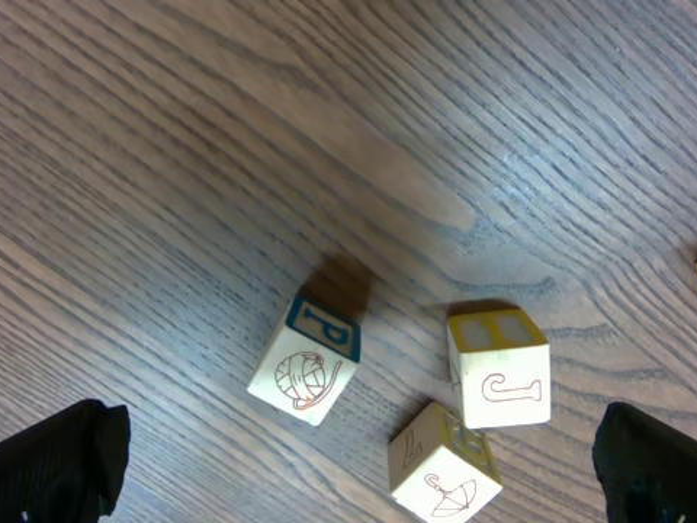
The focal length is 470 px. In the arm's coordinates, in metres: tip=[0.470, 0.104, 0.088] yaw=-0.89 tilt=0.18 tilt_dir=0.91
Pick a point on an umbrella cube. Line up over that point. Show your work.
Umbrella cube: at (446, 481)
Spot straight below the gripper: (350, 282)
Error right in the image ~ 0.037 m
Error up in the image ~ -0.067 m
Image right, in the arm's axes = (cos(yaw), sin(yaw)) = (cos(-0.89), sin(-0.89)) = (0.629, -0.777)
Image up, in the arm's axes = (-sin(yaw), cos(yaw)) = (0.777, 0.629)
Move = error right * image right + error up * image up = 0.037 * (0.629, -0.777) + (-0.067) * (0.777, 0.629) = (-0.029, -0.071) m
Target = tip + move = (0.470, 0.104) + (-0.029, -0.071) = (0.441, 0.033) m
Length of the move = sqrt((-0.029)**2 + (-0.071)**2) = 0.077 m
Lined up before moving (within 0.02 m)? 0.077 >= 0.02, so no
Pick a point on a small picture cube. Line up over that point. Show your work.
Small picture cube: at (304, 372)
Spot straight below the gripper: (350, 282)
Error right in the image ~ -0.015 m
Error up in the image ~ -0.023 m
Image right, in the arm's axes = (cos(yaw), sin(yaw)) = (cos(-0.89), sin(-0.89)) = (0.629, -0.777)
Image up, in the arm's axes = (-sin(yaw), cos(yaw)) = (0.777, 0.629)
Move = error right * image right + error up * image up = -0.015 * (0.629, -0.777) + (-0.023) * (0.777, 0.629) = (-0.027, -0.003) m
Target = tip + move = (0.470, 0.104) + (-0.027, -0.003) = (0.443, 0.101) m
Length of the move = sqrt((-0.027)**2 + (-0.003)**2) = 0.027 m
Lined up before moving (within 0.02 m)? 0.027 >= 0.02, so no
